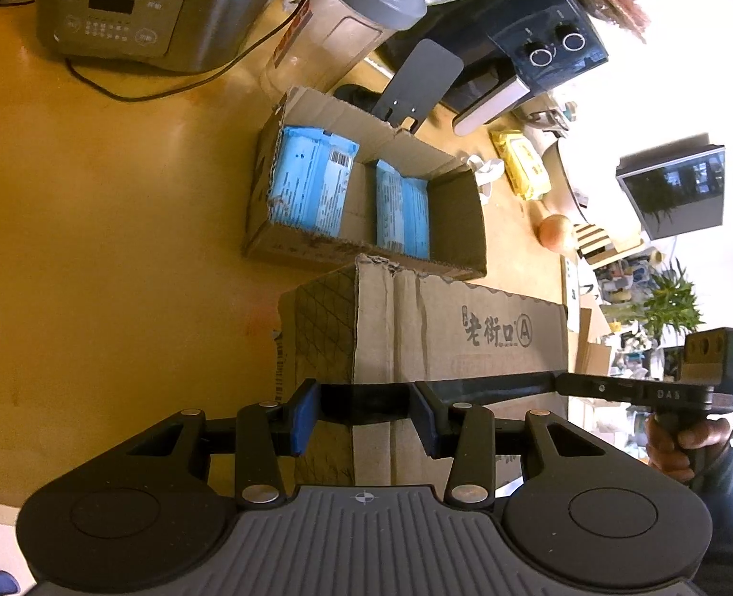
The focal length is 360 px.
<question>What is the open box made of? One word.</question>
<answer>Cardboard</answer>
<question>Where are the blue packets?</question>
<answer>The blue packets are inside the open box.</answer>
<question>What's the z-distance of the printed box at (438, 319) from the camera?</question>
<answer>0.15 meters</answer>
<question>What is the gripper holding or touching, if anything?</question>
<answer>The gripper's fingers seem to be at the near side of a closed box with Chinese characters on it, but it's not clear that they're gripping it.</answer>
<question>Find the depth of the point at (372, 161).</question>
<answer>0.35 meters</answer>
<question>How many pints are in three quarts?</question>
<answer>There are six pints in three quarts.</answer>
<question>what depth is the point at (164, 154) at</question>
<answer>0.24 meters</answer>
